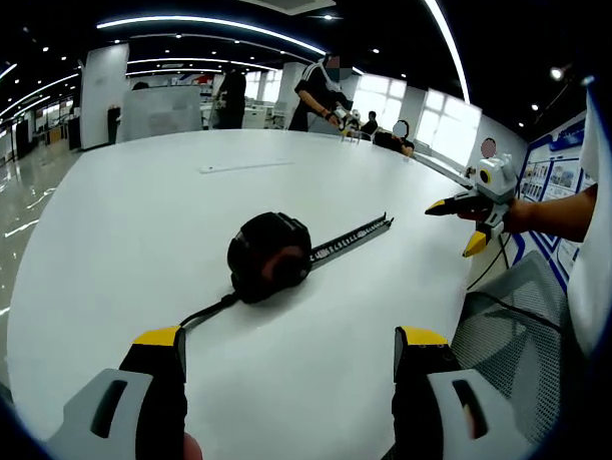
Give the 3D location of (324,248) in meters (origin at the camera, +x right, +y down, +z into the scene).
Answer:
(0.026, 0.026, 0.301)

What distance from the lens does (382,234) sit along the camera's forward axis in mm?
395

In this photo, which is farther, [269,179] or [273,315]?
[269,179]

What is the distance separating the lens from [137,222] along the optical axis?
266 millimetres

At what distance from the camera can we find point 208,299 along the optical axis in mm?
200

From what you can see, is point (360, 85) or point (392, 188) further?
point (360, 85)

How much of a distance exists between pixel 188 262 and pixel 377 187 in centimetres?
58.1

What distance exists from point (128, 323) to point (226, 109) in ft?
9.14

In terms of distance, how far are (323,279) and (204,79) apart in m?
7.22

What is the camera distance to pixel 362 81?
509.3 cm

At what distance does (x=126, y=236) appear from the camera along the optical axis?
0.774 feet

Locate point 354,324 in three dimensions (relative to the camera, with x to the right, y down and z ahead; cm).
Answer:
(5.4, 10.4, 21.5)

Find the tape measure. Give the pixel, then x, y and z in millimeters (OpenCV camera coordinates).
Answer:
(269,257), at (-31, 23, 182)

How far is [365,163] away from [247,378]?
93.5 cm

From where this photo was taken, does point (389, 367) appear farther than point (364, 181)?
No

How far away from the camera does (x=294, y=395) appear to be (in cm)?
13.9

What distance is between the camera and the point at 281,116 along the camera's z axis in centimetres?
483.8

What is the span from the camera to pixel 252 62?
490.1 centimetres
